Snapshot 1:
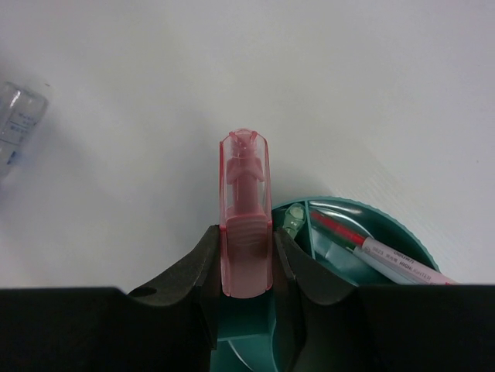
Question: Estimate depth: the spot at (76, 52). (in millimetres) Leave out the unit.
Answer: 289

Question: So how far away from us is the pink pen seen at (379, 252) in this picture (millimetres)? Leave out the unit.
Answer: 185

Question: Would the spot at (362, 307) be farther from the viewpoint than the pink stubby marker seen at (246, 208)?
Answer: no

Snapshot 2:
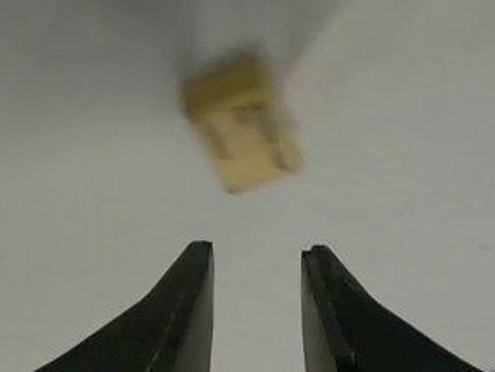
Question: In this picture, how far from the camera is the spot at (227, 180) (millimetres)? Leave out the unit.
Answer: 183

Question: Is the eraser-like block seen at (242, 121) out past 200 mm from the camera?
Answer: no

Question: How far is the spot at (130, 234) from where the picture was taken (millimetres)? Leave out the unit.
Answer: 210

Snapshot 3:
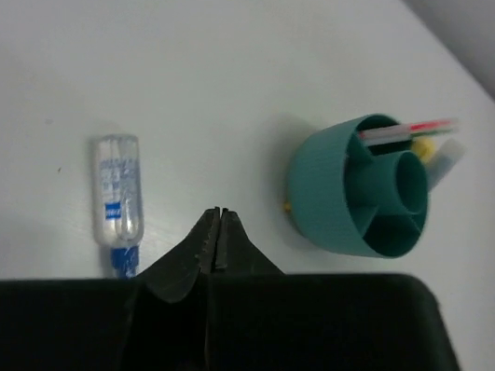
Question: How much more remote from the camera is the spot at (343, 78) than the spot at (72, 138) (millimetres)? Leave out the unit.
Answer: 204

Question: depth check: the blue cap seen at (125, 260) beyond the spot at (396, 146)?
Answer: no

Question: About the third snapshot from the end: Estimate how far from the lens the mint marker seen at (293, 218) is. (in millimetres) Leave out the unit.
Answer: 171

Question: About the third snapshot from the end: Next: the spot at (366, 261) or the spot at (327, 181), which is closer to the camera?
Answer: spot at (366, 261)

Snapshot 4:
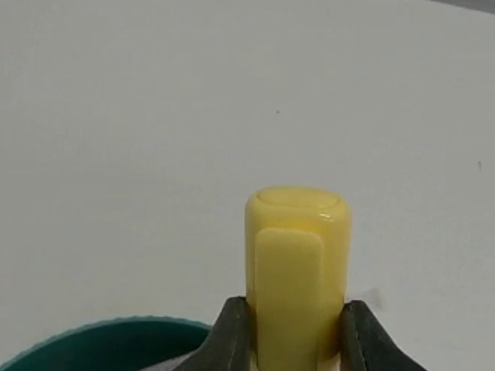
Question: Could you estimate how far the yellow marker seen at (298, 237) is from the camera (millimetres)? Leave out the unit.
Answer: 126

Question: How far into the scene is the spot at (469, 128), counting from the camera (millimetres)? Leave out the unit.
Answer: 385

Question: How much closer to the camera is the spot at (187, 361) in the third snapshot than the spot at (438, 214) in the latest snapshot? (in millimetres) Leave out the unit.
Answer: 285

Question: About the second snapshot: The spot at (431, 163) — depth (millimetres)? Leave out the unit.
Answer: 207

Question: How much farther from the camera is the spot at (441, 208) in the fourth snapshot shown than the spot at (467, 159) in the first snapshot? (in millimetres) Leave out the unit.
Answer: 81

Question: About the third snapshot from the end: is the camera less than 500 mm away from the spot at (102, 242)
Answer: yes

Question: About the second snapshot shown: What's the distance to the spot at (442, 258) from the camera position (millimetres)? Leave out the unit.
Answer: 245

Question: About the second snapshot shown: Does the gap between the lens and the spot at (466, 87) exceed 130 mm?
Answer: yes

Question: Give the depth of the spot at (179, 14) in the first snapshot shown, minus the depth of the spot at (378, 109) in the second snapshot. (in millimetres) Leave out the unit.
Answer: 102

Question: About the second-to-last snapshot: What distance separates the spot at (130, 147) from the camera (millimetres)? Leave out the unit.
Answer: 300

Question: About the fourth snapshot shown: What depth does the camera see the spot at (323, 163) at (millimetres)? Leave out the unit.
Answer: 368

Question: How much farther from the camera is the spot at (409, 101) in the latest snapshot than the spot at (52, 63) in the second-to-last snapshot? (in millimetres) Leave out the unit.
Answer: 109

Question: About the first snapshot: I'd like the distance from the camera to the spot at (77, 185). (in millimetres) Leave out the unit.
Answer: 277

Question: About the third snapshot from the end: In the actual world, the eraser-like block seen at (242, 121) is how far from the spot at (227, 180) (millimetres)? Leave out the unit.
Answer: 20

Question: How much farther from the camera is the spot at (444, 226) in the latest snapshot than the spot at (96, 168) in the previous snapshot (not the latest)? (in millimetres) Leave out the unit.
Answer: 49

